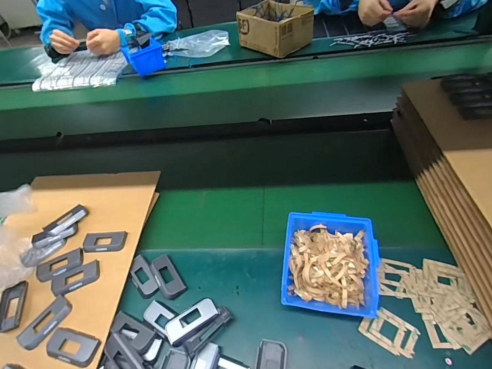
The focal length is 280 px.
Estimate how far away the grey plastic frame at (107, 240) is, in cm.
50.9
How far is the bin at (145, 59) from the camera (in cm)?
93.2
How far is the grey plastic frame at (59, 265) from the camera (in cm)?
49.3
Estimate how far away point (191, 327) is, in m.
0.413
